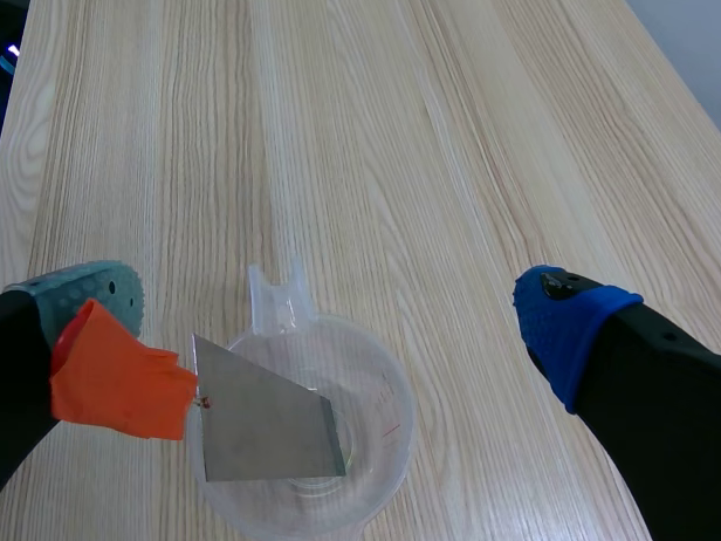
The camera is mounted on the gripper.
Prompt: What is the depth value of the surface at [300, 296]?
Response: Somewhere near 22.7 centimetres.

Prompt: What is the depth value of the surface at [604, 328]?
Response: Somewhere near 8.2 centimetres.

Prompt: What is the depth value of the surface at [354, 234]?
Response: Somewhere near 33.2 centimetres.

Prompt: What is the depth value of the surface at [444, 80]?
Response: Somewhere near 41.1 centimetres.

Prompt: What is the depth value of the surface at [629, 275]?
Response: Somewhere near 32.4 centimetres.

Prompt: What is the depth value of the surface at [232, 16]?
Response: Somewhere near 44.0 centimetres.

